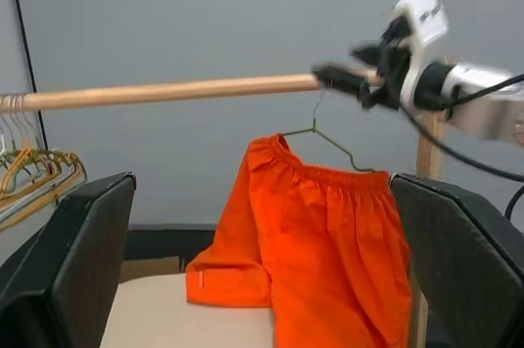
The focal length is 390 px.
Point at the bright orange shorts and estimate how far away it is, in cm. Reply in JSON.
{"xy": [324, 243], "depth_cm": 59.2}
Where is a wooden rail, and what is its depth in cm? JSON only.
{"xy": [178, 92], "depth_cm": 61.9}
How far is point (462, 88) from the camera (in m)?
0.339
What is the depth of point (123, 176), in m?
0.098
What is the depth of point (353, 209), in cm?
56.9
